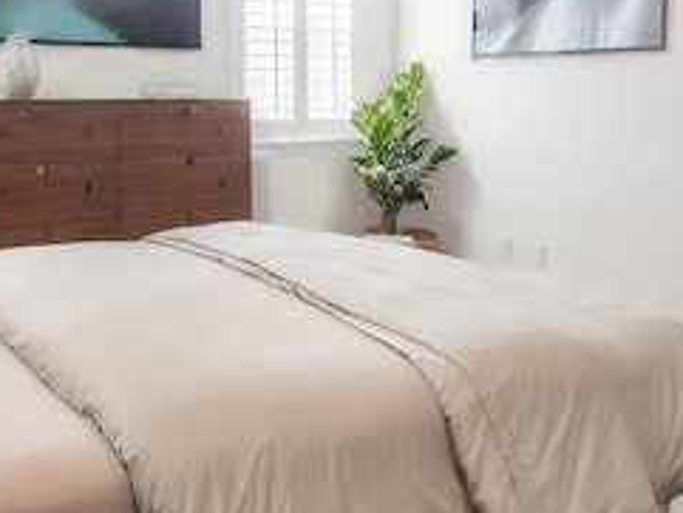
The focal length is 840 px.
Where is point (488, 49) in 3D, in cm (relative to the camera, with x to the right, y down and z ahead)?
(80, -113, 450)

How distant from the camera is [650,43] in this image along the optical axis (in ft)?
12.3

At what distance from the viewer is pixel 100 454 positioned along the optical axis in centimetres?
140

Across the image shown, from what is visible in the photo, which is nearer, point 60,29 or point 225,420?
point 225,420

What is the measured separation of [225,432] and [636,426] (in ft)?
3.06

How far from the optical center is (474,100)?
466 centimetres

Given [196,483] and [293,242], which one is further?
[293,242]

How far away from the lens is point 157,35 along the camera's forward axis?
4129 mm

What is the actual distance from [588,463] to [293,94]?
132 inches

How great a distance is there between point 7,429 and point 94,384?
0.17m

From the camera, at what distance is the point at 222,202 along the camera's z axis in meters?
4.06

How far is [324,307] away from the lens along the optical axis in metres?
2.06

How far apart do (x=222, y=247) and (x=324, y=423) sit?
1225mm

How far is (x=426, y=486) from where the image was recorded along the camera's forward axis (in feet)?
5.21

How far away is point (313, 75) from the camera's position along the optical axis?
4765 millimetres

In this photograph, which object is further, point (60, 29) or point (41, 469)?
point (60, 29)

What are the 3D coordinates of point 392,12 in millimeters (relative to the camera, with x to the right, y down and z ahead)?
(311, -1507, 5058)

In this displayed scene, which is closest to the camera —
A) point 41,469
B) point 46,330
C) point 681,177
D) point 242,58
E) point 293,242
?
point 41,469

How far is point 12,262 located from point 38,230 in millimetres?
1064

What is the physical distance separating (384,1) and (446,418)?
3.84 meters

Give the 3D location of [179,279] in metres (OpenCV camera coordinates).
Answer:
(-0.44, 0.06, 2.27)

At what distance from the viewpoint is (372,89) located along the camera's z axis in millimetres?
5035

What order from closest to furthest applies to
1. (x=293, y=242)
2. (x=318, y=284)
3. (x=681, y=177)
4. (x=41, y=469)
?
(x=41, y=469), (x=318, y=284), (x=293, y=242), (x=681, y=177)
